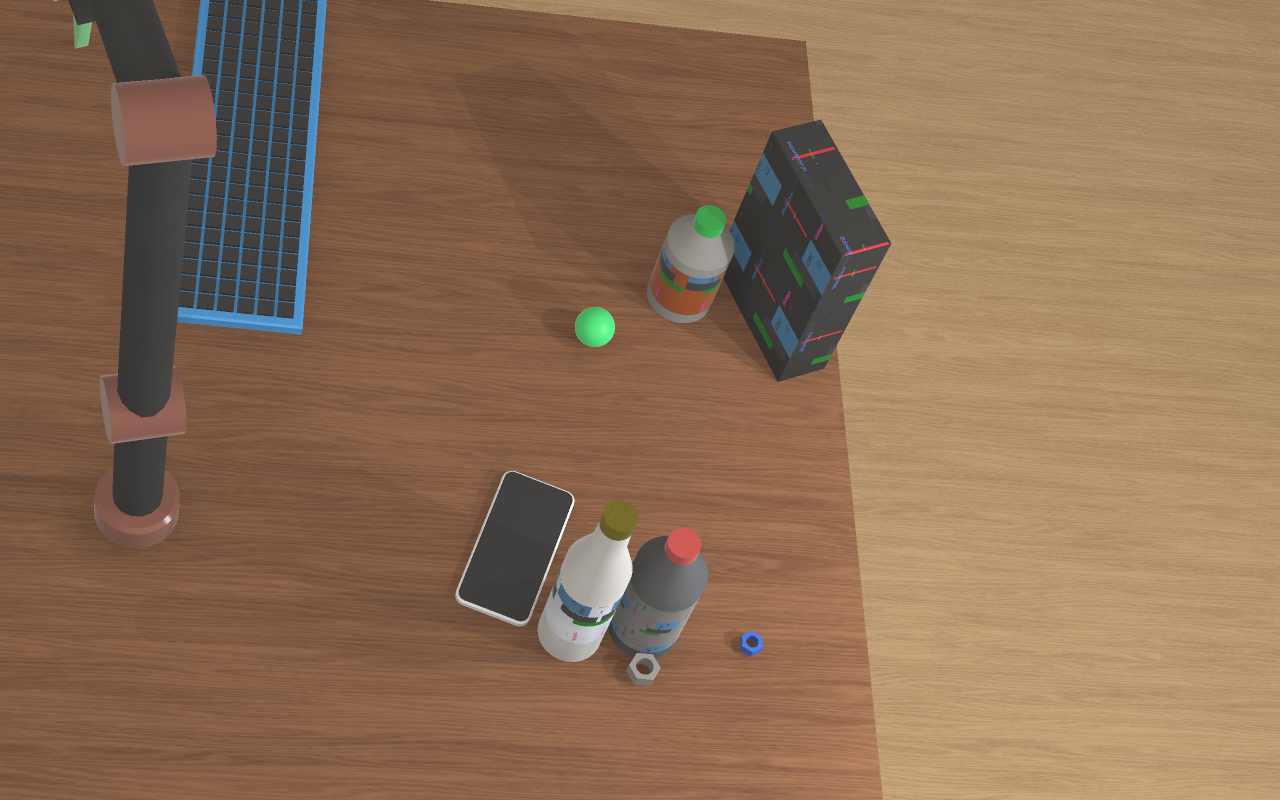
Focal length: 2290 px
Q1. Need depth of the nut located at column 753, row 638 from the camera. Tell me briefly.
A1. 214 centimeters.

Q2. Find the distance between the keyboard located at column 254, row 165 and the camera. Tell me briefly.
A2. 228 centimeters or so.

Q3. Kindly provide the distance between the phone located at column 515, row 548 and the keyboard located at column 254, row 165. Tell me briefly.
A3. It's about 48 centimeters.

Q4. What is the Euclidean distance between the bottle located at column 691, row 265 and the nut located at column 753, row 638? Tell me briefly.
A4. About 37 centimeters.

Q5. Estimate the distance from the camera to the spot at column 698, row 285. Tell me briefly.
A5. The depth is 226 centimeters.

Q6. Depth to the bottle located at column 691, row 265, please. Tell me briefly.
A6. About 223 centimeters.

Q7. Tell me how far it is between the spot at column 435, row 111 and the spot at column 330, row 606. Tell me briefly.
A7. Just about 58 centimeters.

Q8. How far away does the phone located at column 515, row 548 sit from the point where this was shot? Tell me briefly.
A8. Depth: 213 centimeters.

